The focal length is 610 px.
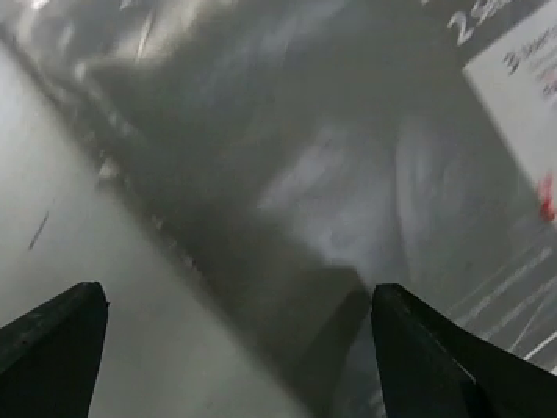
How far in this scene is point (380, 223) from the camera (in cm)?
16.8

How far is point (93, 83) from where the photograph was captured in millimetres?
144

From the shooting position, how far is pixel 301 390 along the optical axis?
17.0 cm

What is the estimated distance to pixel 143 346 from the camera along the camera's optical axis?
15.8 centimetres

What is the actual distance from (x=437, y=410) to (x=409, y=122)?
88 millimetres

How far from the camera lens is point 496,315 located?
0.593 ft

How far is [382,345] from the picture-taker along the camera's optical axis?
0.460ft

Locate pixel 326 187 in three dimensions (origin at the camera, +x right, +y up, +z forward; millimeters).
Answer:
(12, 6, 162)

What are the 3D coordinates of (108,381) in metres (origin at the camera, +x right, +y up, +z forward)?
(-0.045, -0.045, 0.157)

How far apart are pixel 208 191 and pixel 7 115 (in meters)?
0.051

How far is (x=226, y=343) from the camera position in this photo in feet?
0.534

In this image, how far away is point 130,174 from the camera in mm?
150

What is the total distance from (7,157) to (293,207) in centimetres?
7.1

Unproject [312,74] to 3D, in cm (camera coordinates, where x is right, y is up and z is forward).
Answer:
(0.8, 3.4, 15.6)

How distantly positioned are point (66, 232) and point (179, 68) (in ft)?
0.159

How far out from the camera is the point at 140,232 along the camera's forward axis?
0.153 meters

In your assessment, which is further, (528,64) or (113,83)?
(528,64)

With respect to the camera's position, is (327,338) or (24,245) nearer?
(24,245)

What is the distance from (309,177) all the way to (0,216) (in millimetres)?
77

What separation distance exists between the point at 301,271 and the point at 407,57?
6.2 centimetres
